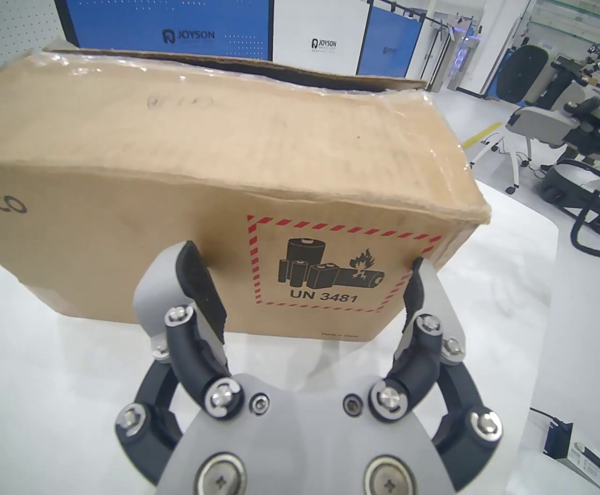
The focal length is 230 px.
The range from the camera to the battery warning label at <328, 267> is 125 millimetres.
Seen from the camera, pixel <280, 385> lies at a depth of 182 millimetres.
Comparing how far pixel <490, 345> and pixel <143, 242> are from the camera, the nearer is pixel <143, 242>.
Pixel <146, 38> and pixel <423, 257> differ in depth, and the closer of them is pixel <423, 257>.
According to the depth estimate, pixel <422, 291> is 96 millimetres from the camera.
